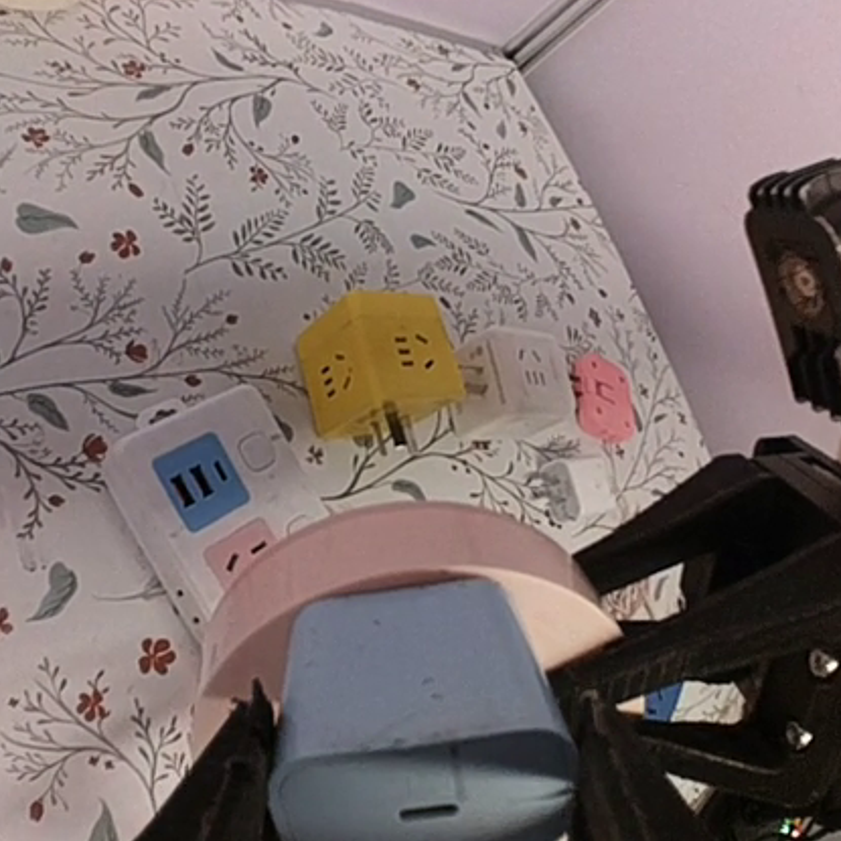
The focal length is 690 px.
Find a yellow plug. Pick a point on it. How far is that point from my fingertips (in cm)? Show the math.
Where the fingertips would meet: at (426, 736), depth: about 9.4 cm
Yellow plug: at (377, 359), depth: about 32.6 cm
Forward = object depth - fingertip depth = 32.6 - 9.4 = 23.2 cm
Right of the fingertips: about -2.2 cm
Down from the fingertips: about -6.4 cm
Straight-line distance = sqrt(forward^2 + right^2 + down^2) = sqrt(23.2^2 + (-2.2)^2 + (-6.4)^2) = 24.2 cm
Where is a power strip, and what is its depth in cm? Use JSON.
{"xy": [207, 481], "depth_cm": 27.6}
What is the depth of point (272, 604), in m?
0.124
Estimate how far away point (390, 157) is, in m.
0.491
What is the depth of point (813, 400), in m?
0.138
